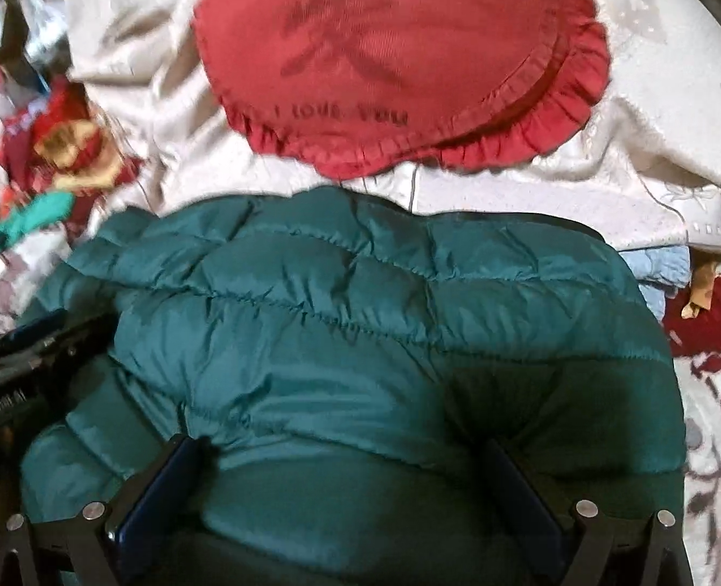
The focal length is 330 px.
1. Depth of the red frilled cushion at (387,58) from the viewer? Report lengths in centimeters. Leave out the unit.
23.8
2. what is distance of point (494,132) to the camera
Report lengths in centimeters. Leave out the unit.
27.9
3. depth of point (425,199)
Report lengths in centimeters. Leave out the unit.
28.0
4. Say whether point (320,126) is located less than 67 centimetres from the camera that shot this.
yes
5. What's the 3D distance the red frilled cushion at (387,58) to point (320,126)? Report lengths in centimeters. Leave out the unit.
9.8
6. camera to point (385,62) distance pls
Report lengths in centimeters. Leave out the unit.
24.1
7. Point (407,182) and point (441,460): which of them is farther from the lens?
point (407,182)
